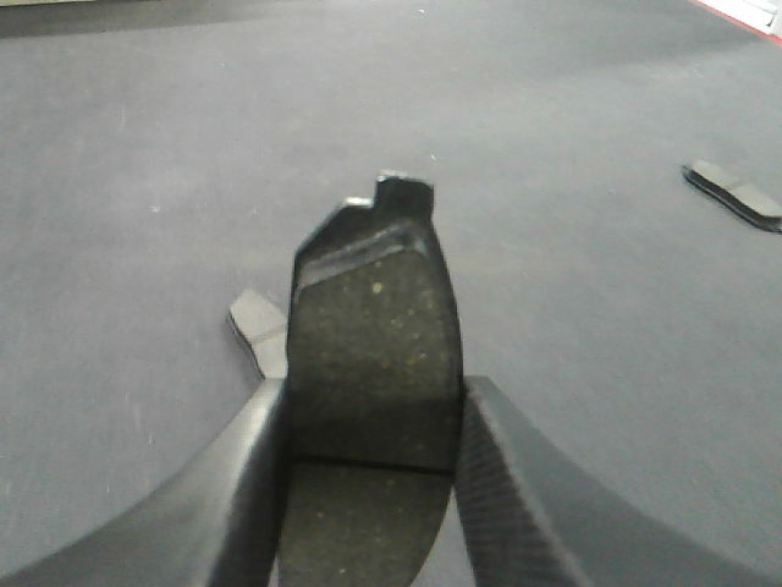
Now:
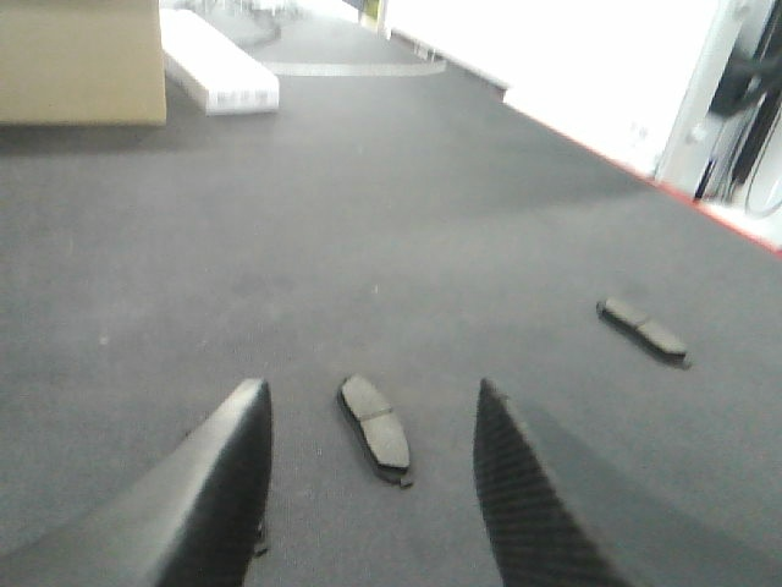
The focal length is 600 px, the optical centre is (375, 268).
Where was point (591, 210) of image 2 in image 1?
[686, 67]
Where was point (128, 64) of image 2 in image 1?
out of view
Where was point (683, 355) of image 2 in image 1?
[779, 218]
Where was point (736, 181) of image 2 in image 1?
out of view
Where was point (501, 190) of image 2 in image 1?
[580, 48]
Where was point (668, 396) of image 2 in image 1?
[759, 264]
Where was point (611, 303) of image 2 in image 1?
[700, 167]
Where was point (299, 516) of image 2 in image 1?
hidden
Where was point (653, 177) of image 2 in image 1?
[763, 29]
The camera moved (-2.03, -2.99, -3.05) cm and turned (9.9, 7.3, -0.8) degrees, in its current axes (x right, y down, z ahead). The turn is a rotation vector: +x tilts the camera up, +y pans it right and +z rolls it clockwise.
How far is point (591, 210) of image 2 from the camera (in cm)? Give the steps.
Match in image 1: (686, 67)
Lens distortion: small
Without the rotation = (686, 67) rotated by (-9.9, -7.3, 0.8) degrees = (586, 188)
Parallax in y = 188 - 210 = -22 px
Pixels from centre = 188 - 268 = -80 px
Depth = (focal length × move down - pixels from centre × move ahead) / parallax = (600 × (-2.99) - (-80) × (-3.05)) / (-22) = (-1794 - 244) / (-22) = -2038 / (-22) = 92.6 cm
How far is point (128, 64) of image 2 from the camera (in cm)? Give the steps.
Match in image 1: out of view, so can't triangulate
Estimated depth ≈ 93.9 cm
